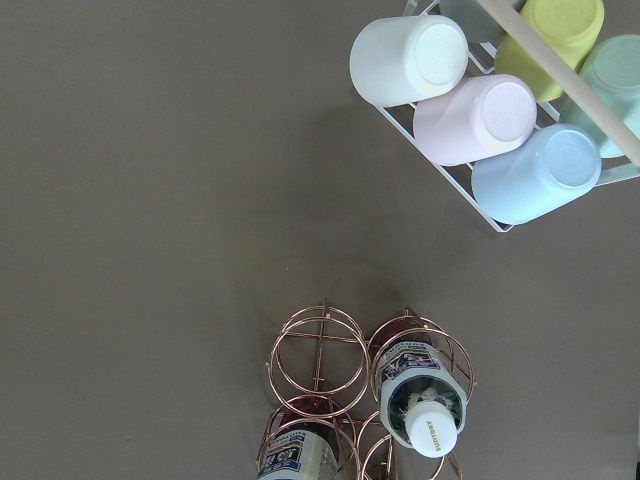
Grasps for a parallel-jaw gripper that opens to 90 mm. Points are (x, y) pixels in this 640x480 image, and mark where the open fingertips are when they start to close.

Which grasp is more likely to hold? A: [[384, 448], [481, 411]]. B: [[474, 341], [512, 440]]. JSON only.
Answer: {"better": "A", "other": "misses"}

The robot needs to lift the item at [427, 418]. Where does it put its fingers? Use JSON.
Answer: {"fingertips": [[369, 430], [484, 395]]}

